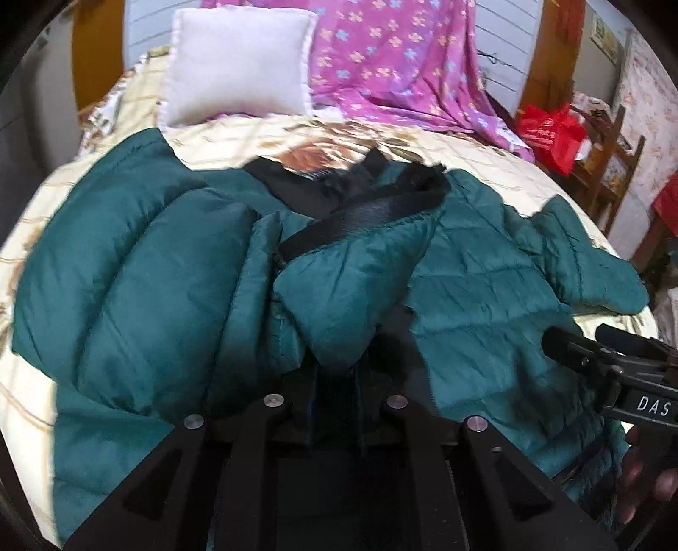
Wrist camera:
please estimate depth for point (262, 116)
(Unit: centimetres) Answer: 56.6 centimetres
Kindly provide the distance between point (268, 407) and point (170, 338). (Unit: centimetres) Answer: 4.4 centimetres
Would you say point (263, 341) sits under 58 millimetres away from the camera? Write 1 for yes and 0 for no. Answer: 0
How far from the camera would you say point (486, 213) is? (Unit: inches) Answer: 9.8 inches
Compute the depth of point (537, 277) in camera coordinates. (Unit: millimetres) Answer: 198 millimetres
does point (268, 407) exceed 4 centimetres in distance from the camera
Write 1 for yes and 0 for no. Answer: 1
